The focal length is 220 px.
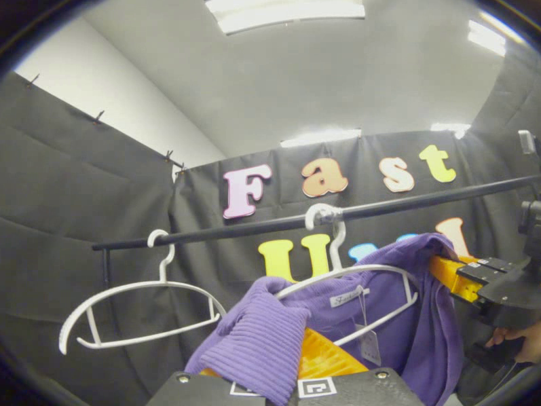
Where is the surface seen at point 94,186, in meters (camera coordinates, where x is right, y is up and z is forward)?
(-0.863, 0.106, 0.801)

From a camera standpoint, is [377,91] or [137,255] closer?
[137,255]

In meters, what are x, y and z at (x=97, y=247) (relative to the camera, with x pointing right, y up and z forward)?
(-0.421, -0.114, 0.390)

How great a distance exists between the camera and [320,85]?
203.7cm

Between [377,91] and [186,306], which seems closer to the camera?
[186,306]

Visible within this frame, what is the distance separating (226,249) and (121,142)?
0.980 m

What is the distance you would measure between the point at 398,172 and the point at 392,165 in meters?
0.058

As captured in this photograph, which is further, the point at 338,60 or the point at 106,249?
the point at 338,60

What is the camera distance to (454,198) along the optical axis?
0.233 meters

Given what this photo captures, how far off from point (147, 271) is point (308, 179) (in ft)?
3.358

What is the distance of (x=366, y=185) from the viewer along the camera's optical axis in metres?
1.056

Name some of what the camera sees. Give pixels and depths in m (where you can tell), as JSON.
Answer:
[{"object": "purple garment", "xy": [396, 345]}, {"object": "black rail", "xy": [419, 200], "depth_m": 0.250}, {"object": "empty white hanger", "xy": [141, 309]}]

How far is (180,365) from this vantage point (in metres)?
0.719

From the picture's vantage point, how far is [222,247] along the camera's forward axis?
1064mm

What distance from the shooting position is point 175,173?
4.785 ft

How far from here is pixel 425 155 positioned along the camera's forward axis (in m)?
0.989

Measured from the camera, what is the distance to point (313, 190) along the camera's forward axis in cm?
113.5

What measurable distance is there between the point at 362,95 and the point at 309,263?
7.358 feet
